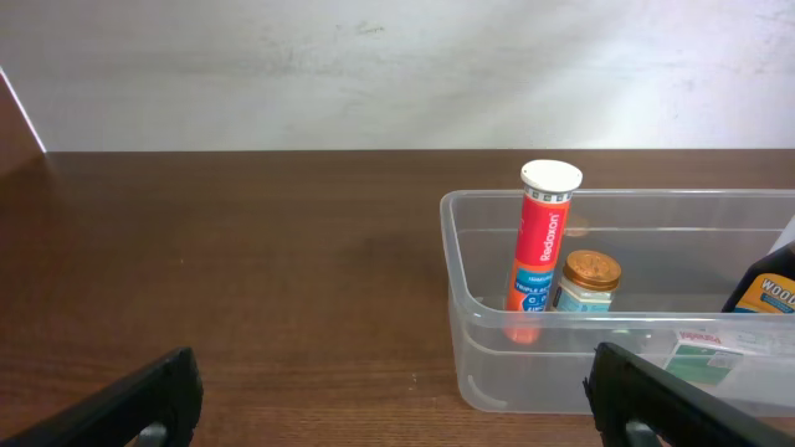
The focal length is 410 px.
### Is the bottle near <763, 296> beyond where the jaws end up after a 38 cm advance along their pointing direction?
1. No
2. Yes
1

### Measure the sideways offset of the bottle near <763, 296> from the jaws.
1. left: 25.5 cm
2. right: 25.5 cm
2

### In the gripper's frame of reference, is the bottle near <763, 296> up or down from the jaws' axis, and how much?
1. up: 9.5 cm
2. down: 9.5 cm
2

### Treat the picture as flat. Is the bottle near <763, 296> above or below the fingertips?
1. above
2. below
1

